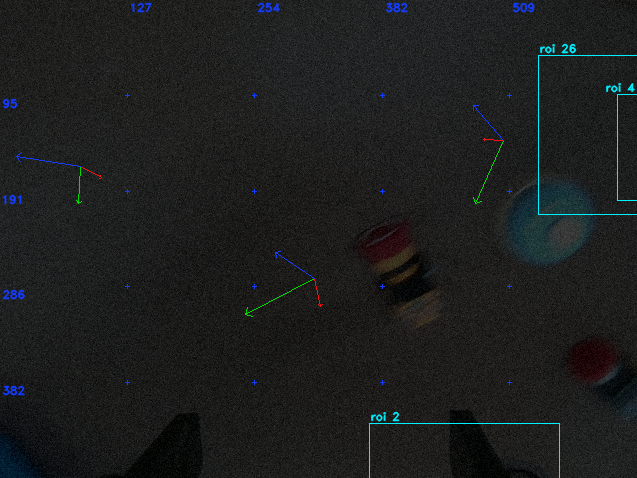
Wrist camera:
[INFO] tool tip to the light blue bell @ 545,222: 20.6 centimetres
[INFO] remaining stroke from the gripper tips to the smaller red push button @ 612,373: 16.4 centimetres
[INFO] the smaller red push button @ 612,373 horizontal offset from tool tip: right: 21.9 centimetres
